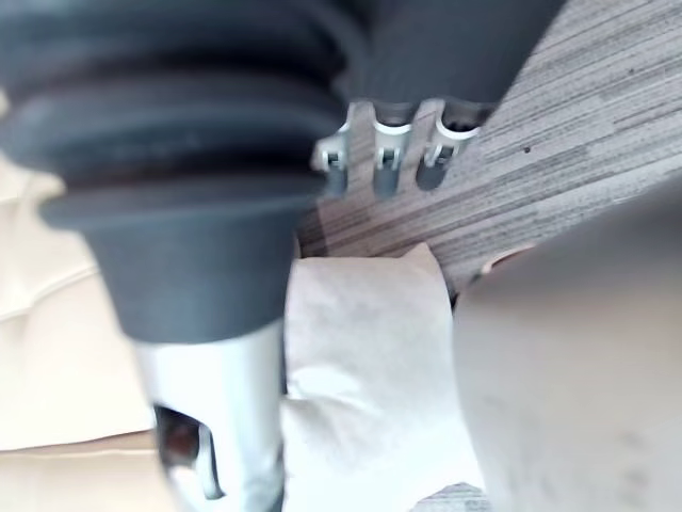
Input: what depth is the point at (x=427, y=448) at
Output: 0.397 m.
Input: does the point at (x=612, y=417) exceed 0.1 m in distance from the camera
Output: No.
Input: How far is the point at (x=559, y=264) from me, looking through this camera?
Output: 0.139 m.
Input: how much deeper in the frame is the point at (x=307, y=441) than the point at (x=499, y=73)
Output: 0.256 m.
